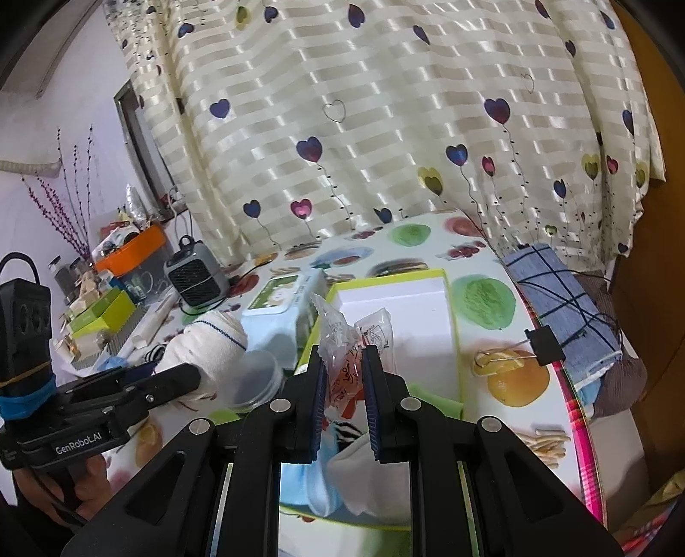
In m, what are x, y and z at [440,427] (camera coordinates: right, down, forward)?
(0.029, 0.043, 0.065)

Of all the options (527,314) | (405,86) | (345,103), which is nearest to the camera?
(527,314)

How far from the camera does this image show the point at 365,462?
5.20 inches

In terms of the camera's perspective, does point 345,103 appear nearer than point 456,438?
No

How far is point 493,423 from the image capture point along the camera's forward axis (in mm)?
64

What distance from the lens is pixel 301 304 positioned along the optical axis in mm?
303

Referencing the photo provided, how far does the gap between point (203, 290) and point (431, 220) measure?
0.495m

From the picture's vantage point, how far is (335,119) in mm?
482

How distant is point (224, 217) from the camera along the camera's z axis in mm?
652

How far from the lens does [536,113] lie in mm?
389

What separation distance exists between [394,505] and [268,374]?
6.04 inches

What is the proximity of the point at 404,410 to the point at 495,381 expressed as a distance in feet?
0.593

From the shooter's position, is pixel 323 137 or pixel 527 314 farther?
pixel 323 137

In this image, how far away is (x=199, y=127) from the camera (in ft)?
1.635

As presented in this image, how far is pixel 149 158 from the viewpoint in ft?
2.200

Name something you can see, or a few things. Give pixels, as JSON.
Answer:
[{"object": "crinkly clear plastic packet", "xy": [343, 343]}]

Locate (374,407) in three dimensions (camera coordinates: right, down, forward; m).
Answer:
(0.011, 0.042, 0.079)

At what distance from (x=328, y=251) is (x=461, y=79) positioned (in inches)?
19.33
